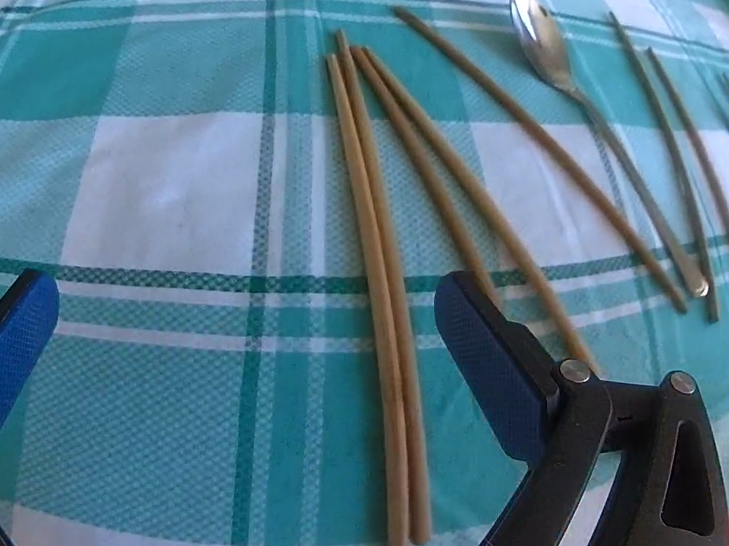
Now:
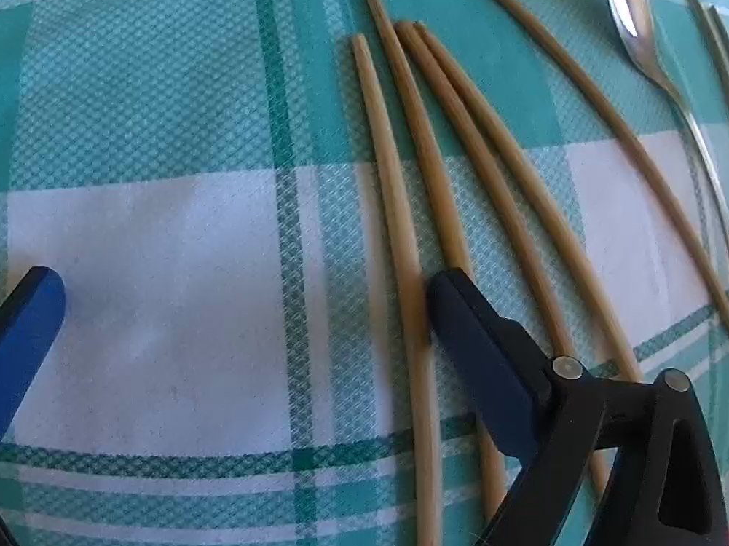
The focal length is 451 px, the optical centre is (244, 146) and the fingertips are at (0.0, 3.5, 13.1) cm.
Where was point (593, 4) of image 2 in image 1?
[513, 43]
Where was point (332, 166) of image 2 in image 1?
[297, 114]
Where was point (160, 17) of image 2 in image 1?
[208, 37]
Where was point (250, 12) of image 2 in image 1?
[261, 38]
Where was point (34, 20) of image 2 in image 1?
[130, 32]
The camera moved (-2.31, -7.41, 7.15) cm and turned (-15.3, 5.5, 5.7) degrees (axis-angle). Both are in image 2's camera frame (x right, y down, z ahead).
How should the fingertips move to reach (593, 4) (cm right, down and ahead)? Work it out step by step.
In image 1: (513, 43)
Lens distortion: too large to triangulate
Depth ≈ 14.5 cm
Right of the camera ≈ 15.2 cm
Down from the camera ≈ -6.2 cm
Offset = (right, down, depth) - fingertips = (15.2, -6.2, 14.5) - (0.0, 3.5, 13.1) = (15.2, -9.7, 1.4) cm
Is that point where the fingertips would close? no
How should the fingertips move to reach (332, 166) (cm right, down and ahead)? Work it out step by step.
In image 1: (297, 114)
Lens distortion: small
Without the rotation = (297, 114) rotated by (15.3, -5.5, -5.7) degrees = (245, -15)
Parallax in y = -15 - 166 = -181 px
Pixels from centre = -15 - 146 = -161 px
Depth = (focal length * move down - pixels from centre * move ahead) / parallax = (451 * (-7.41) - (-161) * 7.15) / (-181) = (-3341.91 - (-1151.15)) / (-181) = -2190.76 / (-181) = 12.1 cm
Right of the camera = (x - centre x) * depth / focal length = (332 - 244) * 12.1 / 451 = 2.4 cm
Down from the camera = (y - centre y) * depth / focal length = (166 - 146) * 12.1 / 451 = 0.5 cm
Offset = (right, down, depth) - fingertips = (2.4, 0.5, 12.1) - (0.0, 3.5, 13.1) = (2.4, -3.0, -1.0) cm
Is that point where the fingertips would close? no
